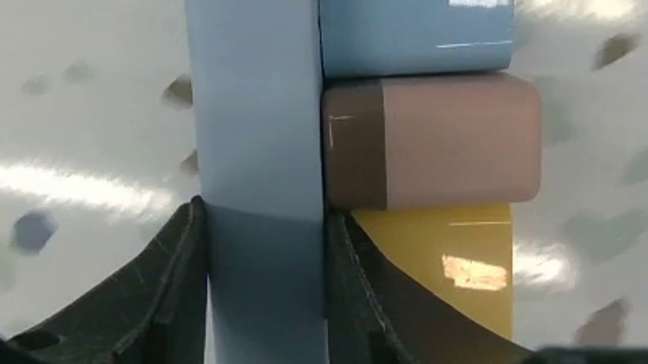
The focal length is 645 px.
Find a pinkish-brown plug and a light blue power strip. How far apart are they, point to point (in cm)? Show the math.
Pinkish-brown plug: at (441, 141), depth ≈ 13.1 cm
Light blue power strip: at (245, 38), depth ≈ 13.0 cm
Gap across the image ≈ 4.5 cm
Depth gap = 13.1 − 13.0 = 0.1 cm
Total distance = √(gap across the image² + depth gap²) = √(4.5² + 0.1²) = 4.5 cm
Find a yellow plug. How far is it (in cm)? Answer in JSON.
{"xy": [433, 267], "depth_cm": 14.4}
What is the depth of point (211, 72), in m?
0.132
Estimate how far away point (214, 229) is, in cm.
13.8
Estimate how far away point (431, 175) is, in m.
0.132
